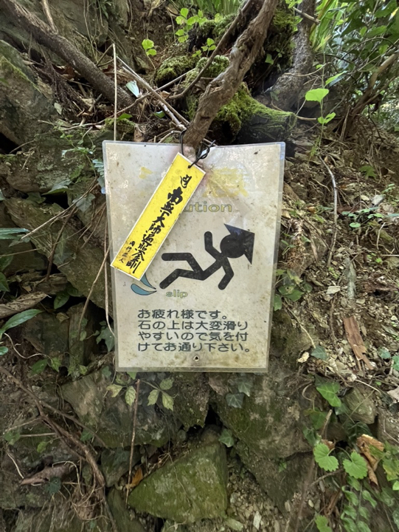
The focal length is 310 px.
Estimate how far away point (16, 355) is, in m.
0.559
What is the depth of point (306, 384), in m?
0.430
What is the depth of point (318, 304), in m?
0.455
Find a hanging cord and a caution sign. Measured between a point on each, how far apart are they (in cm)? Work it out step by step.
Hanging cord: pixel (200, 151), depth ≈ 35.3 cm
Caution sign: pixel (192, 257), depth ≈ 38.7 cm
Gap across the image ≈ 12.1 cm
Depth gap = 38.7 - 35.3 = 3.4 cm
Total distance = sqrt(gap across the image^2 + depth gap^2) = sqrt(12.1^2 + 3.4^2) = 12.6 cm
